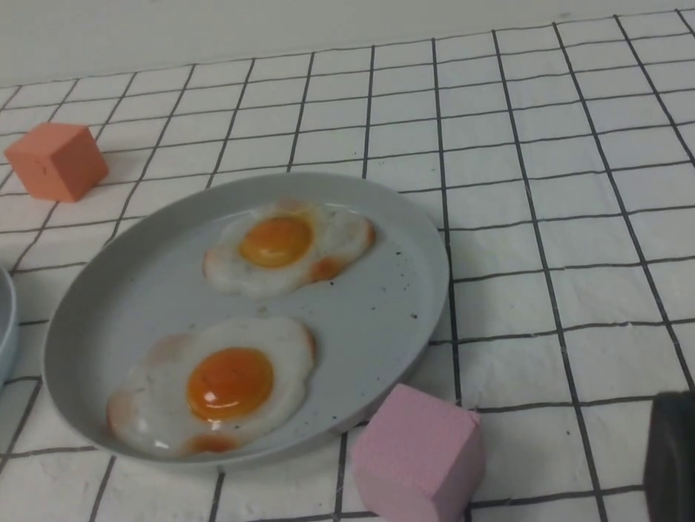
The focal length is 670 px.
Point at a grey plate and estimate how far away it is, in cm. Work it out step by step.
Pixel: (389, 298)
Edges: (43, 366), (448, 278)
Size in pixels = sqrt((448 - 43)^2 + (366 - 278)^2) = 414 px
Actual size: about 18.2 cm
Distance = focal length * actual size / size in pixels = 670 * 18.2 / 414 = 29.5 cm
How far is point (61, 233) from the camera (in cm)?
39.7
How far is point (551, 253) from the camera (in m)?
0.337
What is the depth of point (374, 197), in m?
0.365
